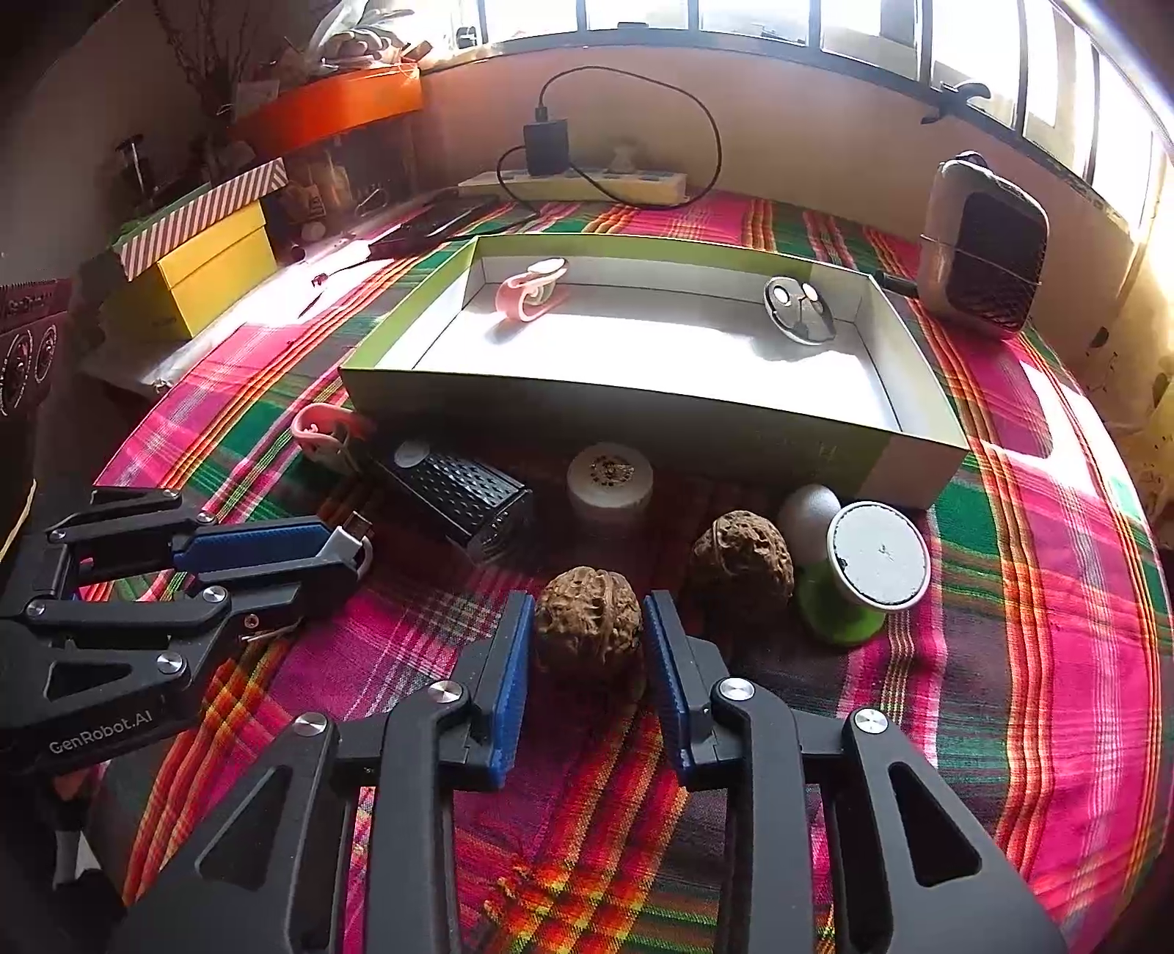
Prompt: Which side of the white round cap at 878,555 is the walnut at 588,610 on, right or left?
a) right
b) left
Response: b)

Prompt: Which direction would be a mistaken instruction for sliding from the white round cap at 878,555 over to the walnut in this image, right or left?
a) left
b) right
Response: b)

Prompt: After spinning the image half a turn, is the white ball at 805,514 on the left-hand side?
a) yes
b) no
Response: a)

